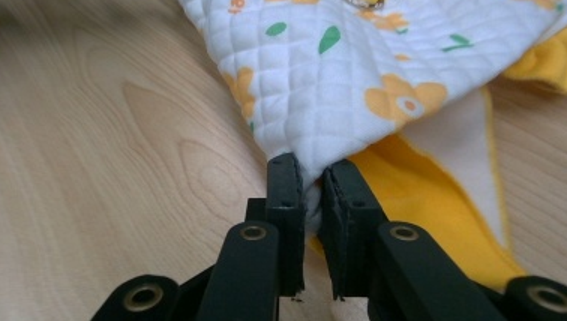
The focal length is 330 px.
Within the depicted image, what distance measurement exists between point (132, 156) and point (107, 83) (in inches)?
2.25

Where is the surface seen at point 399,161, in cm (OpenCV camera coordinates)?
(4.5, 0.0, 12.8)

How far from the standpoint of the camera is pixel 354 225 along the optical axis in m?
0.07

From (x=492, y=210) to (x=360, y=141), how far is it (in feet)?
0.23

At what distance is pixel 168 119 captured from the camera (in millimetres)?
166

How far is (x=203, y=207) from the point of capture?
0.458 feet

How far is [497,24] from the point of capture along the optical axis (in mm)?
135

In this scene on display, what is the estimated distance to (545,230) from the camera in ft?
0.41

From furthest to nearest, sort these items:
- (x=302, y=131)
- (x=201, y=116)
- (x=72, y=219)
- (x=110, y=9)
(x=110, y=9) > (x=201, y=116) > (x=72, y=219) > (x=302, y=131)

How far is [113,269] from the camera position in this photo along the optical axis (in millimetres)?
128

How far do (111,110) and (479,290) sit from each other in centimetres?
17.8

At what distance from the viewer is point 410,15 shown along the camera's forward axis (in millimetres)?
168

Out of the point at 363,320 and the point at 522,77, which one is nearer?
the point at 363,320

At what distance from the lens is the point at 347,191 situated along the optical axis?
0.08m

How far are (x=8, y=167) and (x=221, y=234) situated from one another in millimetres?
116

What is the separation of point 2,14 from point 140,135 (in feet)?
0.55

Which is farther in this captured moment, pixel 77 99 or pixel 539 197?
pixel 77 99

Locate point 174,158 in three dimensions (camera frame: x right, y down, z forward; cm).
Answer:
(-5.1, -0.1, 15.4)

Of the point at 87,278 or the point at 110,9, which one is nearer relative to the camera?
the point at 87,278

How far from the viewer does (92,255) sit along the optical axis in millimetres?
132

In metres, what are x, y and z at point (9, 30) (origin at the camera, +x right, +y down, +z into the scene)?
(-0.184, -0.087, 0.215)

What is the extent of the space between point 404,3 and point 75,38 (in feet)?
0.66

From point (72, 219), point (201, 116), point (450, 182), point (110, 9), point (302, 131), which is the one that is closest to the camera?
point (302, 131)
